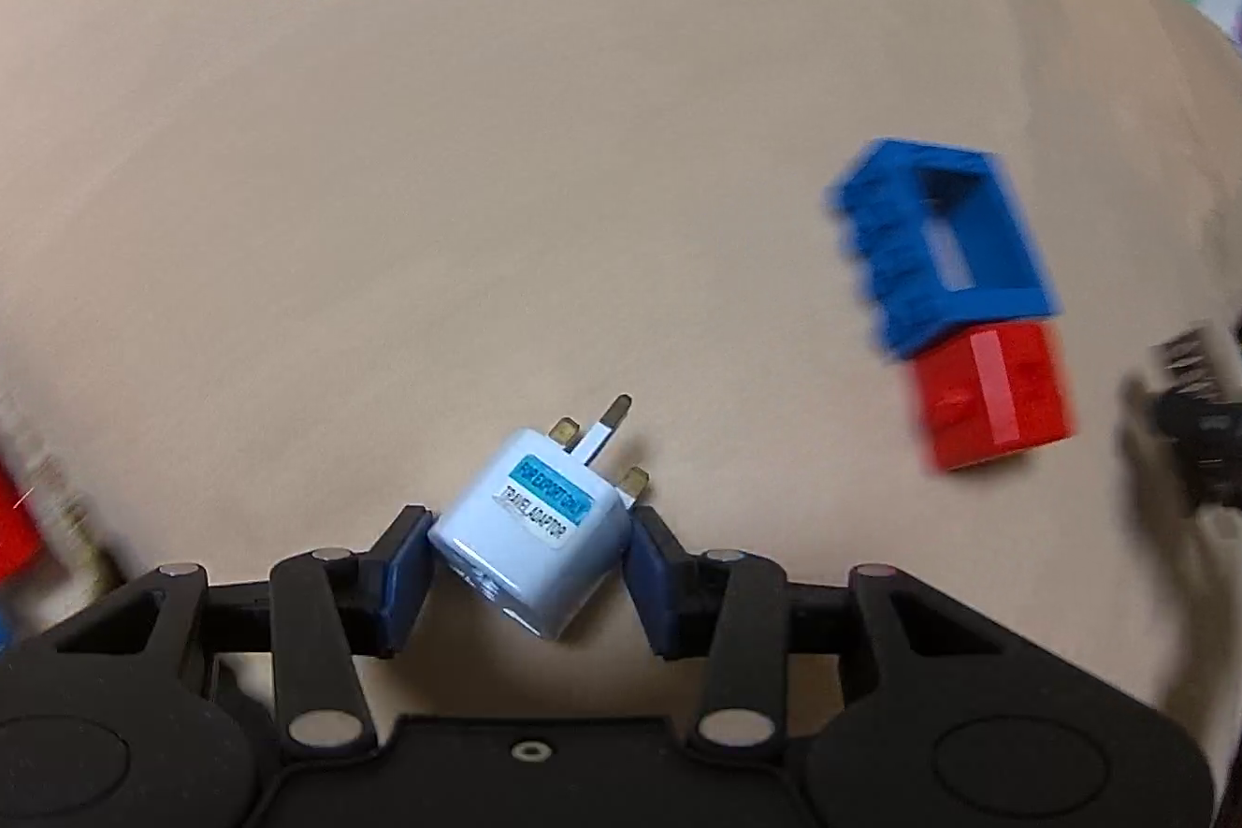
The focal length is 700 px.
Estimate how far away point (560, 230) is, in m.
0.199
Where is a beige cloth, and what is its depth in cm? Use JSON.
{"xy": [339, 120], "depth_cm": 20.2}
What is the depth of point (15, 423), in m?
0.190
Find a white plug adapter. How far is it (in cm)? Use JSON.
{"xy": [536, 530], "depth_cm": 13.3}
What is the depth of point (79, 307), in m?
0.176
